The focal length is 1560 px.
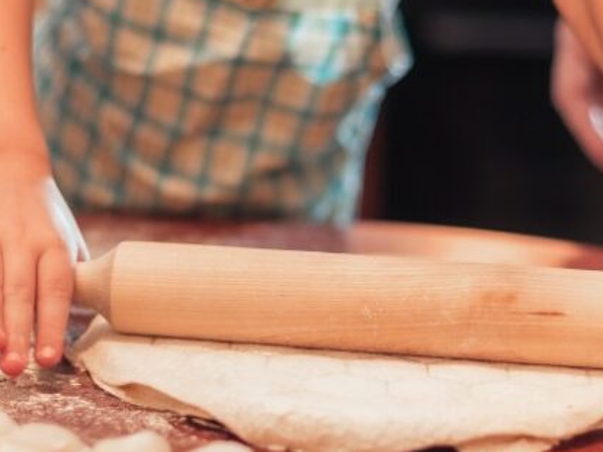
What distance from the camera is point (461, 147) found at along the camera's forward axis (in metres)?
2.61

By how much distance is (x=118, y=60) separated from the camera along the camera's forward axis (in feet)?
4.58

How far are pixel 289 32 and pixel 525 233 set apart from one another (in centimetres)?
134

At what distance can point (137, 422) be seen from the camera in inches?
32.5

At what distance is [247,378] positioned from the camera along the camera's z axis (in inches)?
33.5

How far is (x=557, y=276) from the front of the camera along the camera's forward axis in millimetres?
900

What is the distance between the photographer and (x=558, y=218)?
2.64 metres

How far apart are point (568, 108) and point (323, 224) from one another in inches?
9.9

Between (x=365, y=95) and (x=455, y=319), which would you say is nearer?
(x=455, y=319)

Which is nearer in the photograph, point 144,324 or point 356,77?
point 144,324

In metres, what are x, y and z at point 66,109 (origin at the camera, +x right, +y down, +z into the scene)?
(-0.22, -0.11, 1.48)

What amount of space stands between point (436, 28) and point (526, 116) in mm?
223

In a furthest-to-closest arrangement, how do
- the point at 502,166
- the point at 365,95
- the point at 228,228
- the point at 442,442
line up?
the point at 502,166
the point at 365,95
the point at 228,228
the point at 442,442

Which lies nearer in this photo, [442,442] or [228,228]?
[442,442]

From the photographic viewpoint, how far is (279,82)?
55.0 inches

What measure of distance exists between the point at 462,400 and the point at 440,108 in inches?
70.1

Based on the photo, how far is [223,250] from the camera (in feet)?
2.98

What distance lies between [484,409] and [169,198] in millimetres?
657

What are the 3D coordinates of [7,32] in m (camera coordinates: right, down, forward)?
(-0.20, -0.13, 1.06)

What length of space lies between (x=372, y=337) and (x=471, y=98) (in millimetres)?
1731

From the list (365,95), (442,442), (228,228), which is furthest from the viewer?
(365,95)

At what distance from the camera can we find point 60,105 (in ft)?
4.88

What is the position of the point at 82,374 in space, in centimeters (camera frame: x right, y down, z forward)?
(-13, 9, 90)
